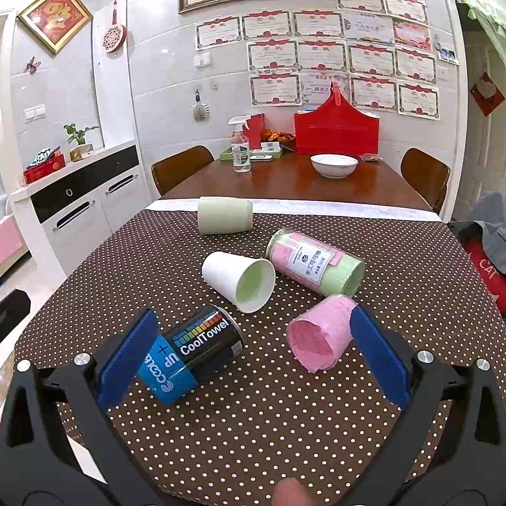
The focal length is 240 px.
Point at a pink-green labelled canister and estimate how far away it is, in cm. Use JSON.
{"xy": [311, 262], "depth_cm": 31.0}
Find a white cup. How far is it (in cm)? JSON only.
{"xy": [220, 215], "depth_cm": 46.3}
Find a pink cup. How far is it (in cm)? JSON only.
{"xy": [324, 332], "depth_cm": 21.5}
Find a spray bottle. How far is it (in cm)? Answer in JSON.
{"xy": [240, 143], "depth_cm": 85.4}
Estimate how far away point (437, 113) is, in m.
0.927
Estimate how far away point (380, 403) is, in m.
0.183
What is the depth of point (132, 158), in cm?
143.9
